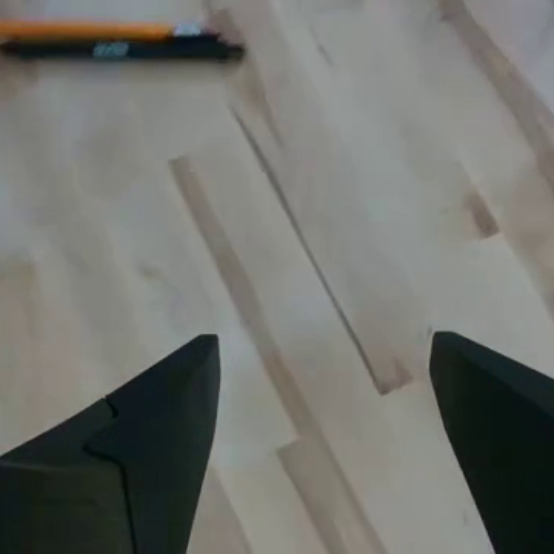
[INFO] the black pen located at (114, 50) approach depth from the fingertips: 8 inches
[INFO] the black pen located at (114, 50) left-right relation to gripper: left
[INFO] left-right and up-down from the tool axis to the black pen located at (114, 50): 4 inches left, 3 inches up
